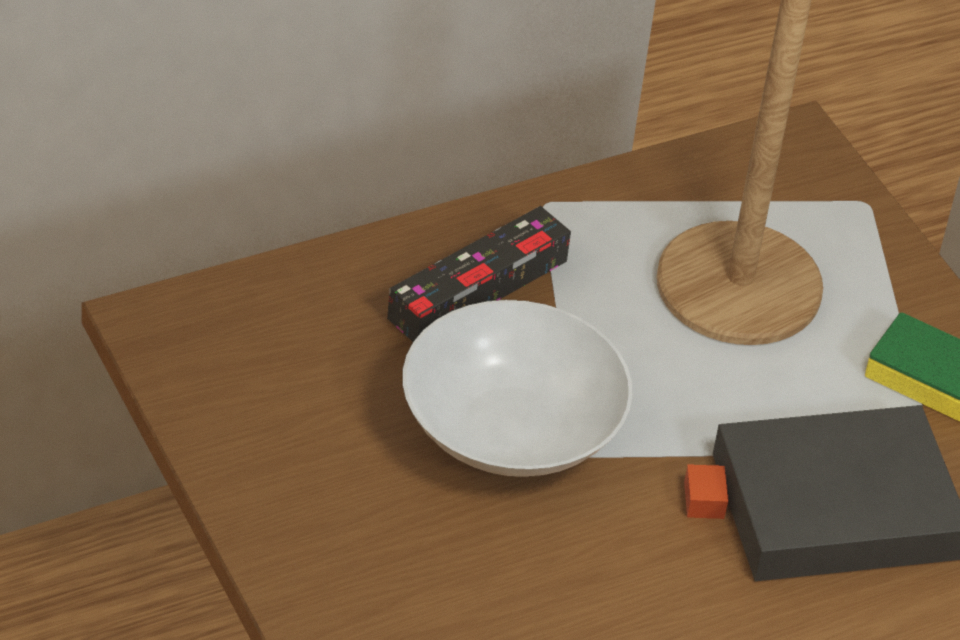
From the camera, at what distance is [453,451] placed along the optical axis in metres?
2.430

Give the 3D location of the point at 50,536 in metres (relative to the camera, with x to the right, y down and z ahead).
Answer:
(-0.456, 0.230, 3.239)

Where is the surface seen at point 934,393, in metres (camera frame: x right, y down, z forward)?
(0.381, 0.062, 2.560)

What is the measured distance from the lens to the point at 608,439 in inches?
96.42

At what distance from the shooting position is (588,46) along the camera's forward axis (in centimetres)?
312.1

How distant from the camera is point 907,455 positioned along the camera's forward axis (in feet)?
8.143

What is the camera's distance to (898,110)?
3833mm

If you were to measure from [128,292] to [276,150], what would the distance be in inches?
18.06

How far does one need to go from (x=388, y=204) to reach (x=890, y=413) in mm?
794

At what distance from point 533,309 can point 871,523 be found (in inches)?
13.37

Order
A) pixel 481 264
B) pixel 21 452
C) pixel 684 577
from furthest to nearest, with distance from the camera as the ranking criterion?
1. pixel 21 452
2. pixel 481 264
3. pixel 684 577

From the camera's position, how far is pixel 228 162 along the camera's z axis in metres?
3.000

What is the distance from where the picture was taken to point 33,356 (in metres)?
3.067

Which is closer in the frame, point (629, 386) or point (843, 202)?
point (629, 386)

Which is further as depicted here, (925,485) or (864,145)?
(864,145)

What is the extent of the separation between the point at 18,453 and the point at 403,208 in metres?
0.472

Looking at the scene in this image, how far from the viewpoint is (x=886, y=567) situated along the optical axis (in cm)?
244.6
